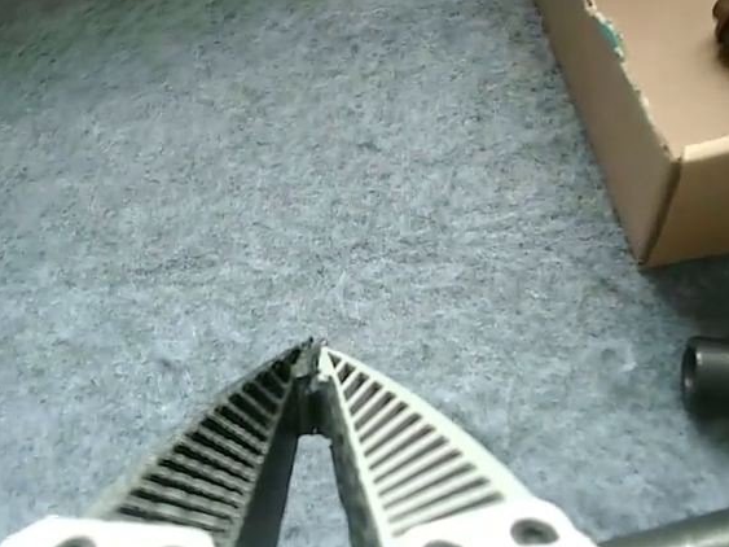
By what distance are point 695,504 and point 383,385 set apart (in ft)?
0.287

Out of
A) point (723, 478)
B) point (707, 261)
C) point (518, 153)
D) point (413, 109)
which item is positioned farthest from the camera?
point (413, 109)

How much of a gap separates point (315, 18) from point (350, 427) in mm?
216

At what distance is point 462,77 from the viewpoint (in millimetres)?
224

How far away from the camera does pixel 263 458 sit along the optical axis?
3.78 inches

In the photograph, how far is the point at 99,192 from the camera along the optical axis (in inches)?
9.80

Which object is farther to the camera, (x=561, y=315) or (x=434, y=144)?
(x=434, y=144)

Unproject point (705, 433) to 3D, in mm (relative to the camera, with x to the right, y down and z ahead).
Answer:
(84, 40, 148)

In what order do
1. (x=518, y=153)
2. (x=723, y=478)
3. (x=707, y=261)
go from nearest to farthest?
(x=723, y=478) < (x=707, y=261) < (x=518, y=153)

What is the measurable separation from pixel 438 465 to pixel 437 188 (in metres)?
0.127

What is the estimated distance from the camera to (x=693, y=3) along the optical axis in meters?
0.208

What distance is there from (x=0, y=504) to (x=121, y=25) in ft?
0.778

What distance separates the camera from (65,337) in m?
0.217

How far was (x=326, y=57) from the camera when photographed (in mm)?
250

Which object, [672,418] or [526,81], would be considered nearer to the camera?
[672,418]

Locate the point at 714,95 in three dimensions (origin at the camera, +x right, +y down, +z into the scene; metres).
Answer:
(0.111, -0.057, 0.188)

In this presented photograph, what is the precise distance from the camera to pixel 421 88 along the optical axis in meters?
0.227

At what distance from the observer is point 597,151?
7.37 inches

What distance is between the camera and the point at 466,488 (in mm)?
87

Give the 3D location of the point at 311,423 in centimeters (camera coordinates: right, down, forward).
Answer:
(-1.1, 3.1, 12.3)

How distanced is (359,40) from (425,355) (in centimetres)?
14.6
